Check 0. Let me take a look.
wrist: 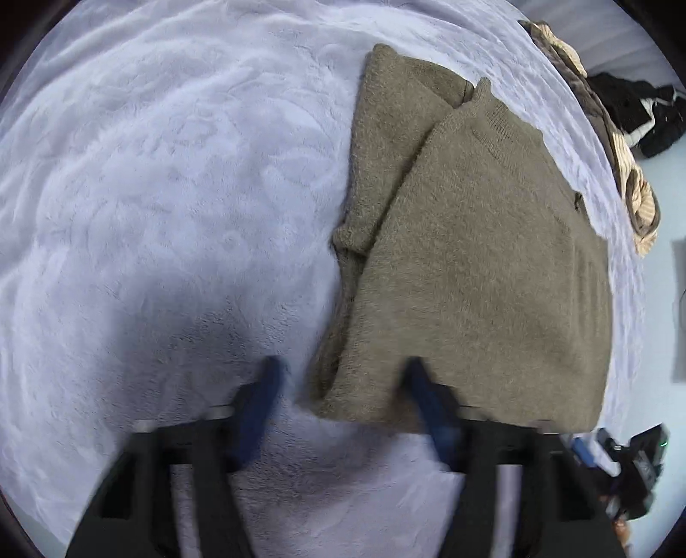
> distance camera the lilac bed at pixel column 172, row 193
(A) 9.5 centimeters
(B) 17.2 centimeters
A
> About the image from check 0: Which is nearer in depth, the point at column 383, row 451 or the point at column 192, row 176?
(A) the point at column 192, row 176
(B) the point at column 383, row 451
A
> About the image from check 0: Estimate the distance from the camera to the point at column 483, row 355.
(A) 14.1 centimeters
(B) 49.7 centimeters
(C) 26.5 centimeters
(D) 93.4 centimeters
A
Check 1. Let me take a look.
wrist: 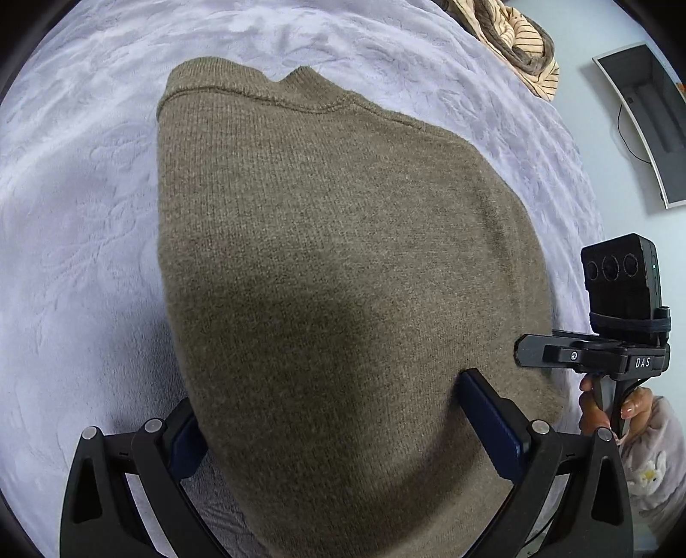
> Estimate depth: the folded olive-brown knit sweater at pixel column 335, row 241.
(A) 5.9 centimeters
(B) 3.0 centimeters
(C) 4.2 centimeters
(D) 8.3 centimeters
D
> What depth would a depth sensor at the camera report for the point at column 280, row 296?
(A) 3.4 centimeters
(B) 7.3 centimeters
B
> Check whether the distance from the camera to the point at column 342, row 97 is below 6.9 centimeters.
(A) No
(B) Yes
A
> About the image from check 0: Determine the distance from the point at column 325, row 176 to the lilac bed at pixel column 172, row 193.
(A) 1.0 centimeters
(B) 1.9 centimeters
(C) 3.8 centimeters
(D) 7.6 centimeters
D
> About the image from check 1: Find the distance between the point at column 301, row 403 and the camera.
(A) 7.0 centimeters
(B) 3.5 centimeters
A
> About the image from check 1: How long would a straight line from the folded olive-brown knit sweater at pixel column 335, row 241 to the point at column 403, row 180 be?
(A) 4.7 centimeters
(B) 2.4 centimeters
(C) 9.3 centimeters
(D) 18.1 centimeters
A
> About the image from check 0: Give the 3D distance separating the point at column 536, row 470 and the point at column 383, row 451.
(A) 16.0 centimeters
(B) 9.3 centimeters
B
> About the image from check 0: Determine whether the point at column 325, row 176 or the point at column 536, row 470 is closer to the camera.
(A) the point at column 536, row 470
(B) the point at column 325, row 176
A
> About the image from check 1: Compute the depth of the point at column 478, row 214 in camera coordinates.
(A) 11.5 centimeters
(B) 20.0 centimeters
A
